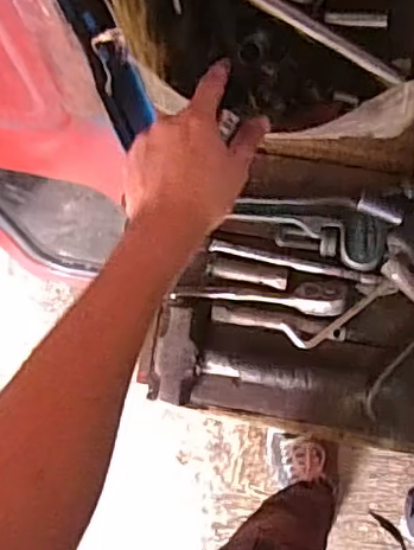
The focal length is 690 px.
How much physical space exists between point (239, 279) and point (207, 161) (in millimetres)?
266

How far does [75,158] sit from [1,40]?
0.797 metres

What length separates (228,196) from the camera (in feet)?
1.701

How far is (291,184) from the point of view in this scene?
77.0cm

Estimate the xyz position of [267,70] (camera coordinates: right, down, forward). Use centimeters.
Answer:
(6.5, -21.5, 73.4)

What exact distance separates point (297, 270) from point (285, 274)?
13mm

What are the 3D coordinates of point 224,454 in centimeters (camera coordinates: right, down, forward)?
(3.8, 37.1, 141.6)

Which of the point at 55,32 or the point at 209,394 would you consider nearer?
the point at 55,32

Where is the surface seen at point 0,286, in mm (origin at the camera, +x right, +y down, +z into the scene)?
(-474, 27, 1646)

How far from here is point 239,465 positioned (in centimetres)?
140.9

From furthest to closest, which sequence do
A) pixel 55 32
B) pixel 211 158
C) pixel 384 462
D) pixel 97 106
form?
pixel 384 462
pixel 97 106
pixel 55 32
pixel 211 158

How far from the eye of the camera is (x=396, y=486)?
53.37 inches

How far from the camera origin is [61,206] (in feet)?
5.480

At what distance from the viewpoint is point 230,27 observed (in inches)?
28.48

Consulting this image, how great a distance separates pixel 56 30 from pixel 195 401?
0.402 meters

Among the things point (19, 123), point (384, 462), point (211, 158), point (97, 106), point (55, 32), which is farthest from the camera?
point (384, 462)

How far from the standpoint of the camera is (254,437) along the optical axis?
55.35 inches

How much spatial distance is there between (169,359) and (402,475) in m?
0.815

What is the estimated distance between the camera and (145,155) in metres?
0.520

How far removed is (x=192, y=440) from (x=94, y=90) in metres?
0.963

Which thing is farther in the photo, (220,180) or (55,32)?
(55,32)

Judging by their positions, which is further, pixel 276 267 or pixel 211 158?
pixel 276 267

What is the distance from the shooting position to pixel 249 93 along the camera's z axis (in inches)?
28.98
